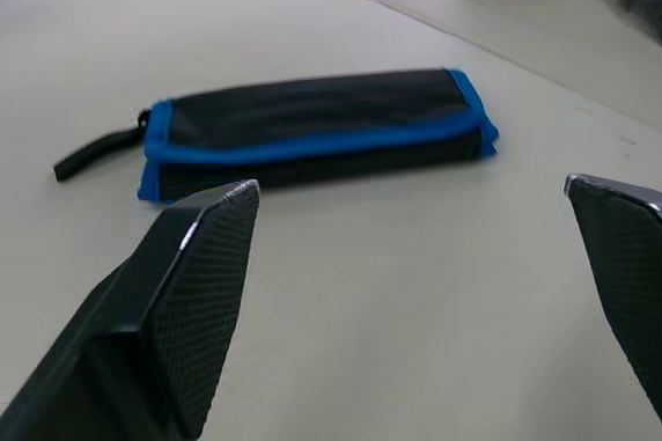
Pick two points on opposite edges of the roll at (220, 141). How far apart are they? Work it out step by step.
Real size ≈ 19.9 cm
Opposite edges: (56, 164), (482, 106)
Size in the image = sqrt((482 - 56)^2 + (164 - 106)^2) = 430 px
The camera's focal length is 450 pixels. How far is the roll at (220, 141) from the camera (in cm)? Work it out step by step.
Depth = focal length * real size / size in the image = 450 * 19.9 / 430 = 20.8 cm
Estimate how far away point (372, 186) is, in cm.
19.3
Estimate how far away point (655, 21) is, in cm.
31.6
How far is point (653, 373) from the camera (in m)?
0.070
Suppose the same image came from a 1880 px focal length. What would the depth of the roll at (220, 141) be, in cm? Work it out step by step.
Depth = focal length * real size / size in the image = 1880 * 19.9 / 430 = 87.0 cm
